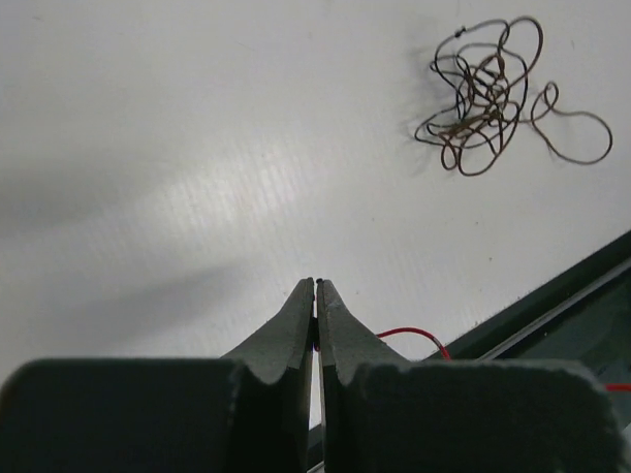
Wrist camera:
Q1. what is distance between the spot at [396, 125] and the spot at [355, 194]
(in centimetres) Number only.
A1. 5

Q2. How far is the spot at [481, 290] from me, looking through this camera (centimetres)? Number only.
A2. 28

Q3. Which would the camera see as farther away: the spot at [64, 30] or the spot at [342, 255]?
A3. spot at [342, 255]

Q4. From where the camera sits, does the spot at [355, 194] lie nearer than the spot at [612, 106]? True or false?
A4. True

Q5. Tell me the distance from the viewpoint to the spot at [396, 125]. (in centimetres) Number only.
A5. 24

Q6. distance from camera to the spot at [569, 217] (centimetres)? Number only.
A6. 32

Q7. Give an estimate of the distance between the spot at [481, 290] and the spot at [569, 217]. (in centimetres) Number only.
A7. 11

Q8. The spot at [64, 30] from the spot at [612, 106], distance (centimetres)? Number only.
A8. 39

